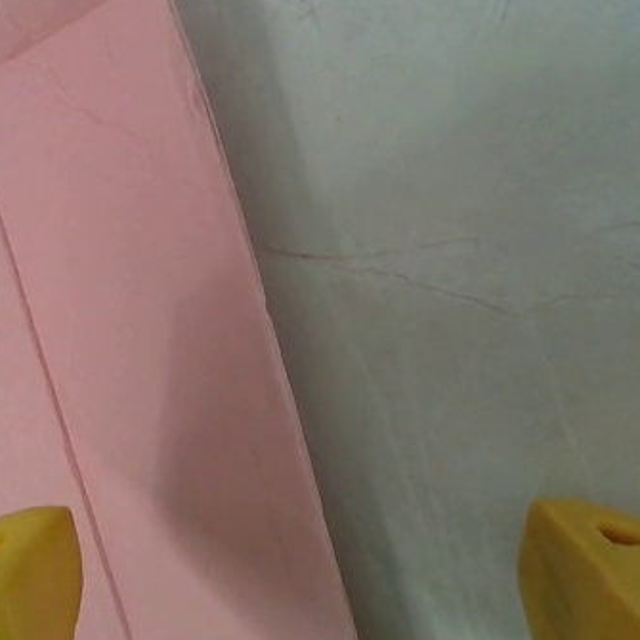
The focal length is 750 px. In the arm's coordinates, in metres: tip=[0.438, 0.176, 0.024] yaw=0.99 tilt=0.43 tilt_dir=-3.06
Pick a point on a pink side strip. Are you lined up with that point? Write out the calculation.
Pink side strip: pixel (161, 377)
Going straight down, the gripper lands at: (317, 511)
Error right in the picture ≈ -0.023 m
Error up in the picture ≈ 0.017 m
Picture right, in the arm's axes = (cos(yaw), sin(yaw)) = (cos(0.99), sin(0.99)) = (0.549, 0.836)
Picture up, in the arm's axes = (-sin(yaw), cos(yaw)) = (-0.836, 0.549)
Move = error right · picture right + error up · picture up = -0.023 · (0.549, 0.836) + 0.017 · (-0.836, 0.549) = (-0.027, -0.010) m
Target = tip + move = (0.438, 0.176) + (-0.027, -0.010) = (0.411, 0.166) m
Length of the move = √((-0.027)² + (-0.010)²) = 0.029 m
Lined up (within 0.02 m)? 0.029 ≥ 0.02, so no
